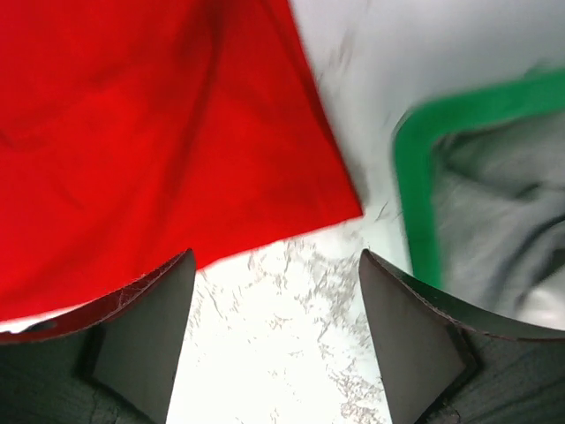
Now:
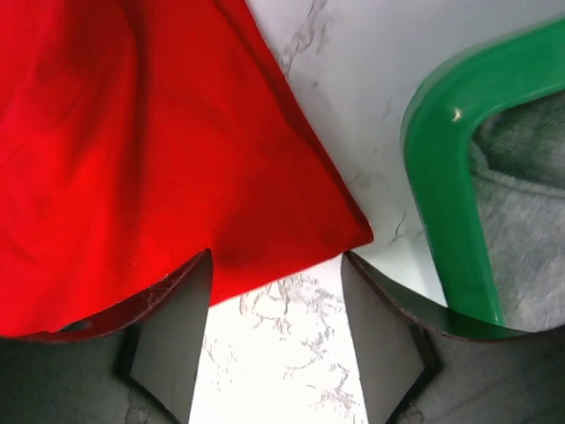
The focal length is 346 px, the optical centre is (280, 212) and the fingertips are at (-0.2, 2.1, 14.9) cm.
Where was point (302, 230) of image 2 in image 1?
[311, 201]
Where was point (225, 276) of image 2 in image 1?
[242, 235]
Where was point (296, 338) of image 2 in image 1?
[290, 293]
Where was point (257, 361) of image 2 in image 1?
[254, 312]
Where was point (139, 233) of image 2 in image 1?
[182, 195]
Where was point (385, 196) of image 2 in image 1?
[375, 184]
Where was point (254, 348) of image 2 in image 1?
[253, 300]
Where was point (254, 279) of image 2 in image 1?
[266, 238]
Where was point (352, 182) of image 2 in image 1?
[353, 171]
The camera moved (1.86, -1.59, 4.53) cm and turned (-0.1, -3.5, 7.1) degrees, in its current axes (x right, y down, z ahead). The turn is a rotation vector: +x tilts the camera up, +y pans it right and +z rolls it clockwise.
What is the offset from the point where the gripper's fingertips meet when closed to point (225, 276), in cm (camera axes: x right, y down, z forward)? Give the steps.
Same point in image 1: (242, 235)
Lens distortion: small
Without the rotation = (242, 235) rotated by (0.1, 3.5, -7.1) degrees = (266, 237)
Parallax in x = 266 - 225 = 41 px
Pixels from centre = 266 - 280 = -14 px
Depth = (focal length × move right - pixels from centre × move ahead) / parallax = (346 × 1.86 - (-14) × 4.53) / 41 = (643.56 - (-63.42)) / 41 = 706.98 / 41 = 17.2 cm
Right of the camera = (x - centre x) × depth / focal length = (225 - 280) × 17.2 / 346 = -2.7 cm
Down from the camera = (y - centre y) × depth / focal length = (276 - 212) × 17.2 / 346 = 3.2 cm
Offset = (right, down, depth) - fingertips = (-2.7, 3.2, 17.2) - (-0.2, 2.1, 14.9) = (-2.5, 1.1, 2.3) cm
Between the fingers? no
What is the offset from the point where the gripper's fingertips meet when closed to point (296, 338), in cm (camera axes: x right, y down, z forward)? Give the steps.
Same point in image 1: (290, 293)
Lens distortion: small
Without the rotation = (290, 293) rotated by (0.1, 3.5, -7.1) degrees = (321, 290)
Parallax in y = 290 - 338 = -48 px
Pixels from centre = 290 - 212 = 78 px
Depth = (focal length × move down - pixels from centre × move ahead) / parallax = (346 × (-1.59) - 78 × 4.53) / (-48) = (-550.14 - 353.34) / (-48) = -903.48 / (-48) = 18.8 cm
Right of the camera = (x - centre x) × depth / focal length = (296 - 280) × 18.8 / 346 = 0.9 cm
Down from the camera = (y - centre y) × depth / focal length = (338 - 212) × 18.8 / 346 = 6.8 cm
Offset = (right, down, depth) - fingertips = (0.9, 6.8, 18.8) - (-0.2, 2.1, 14.9) = (1.1, 4.7, 3.9) cm
Between the fingers? no
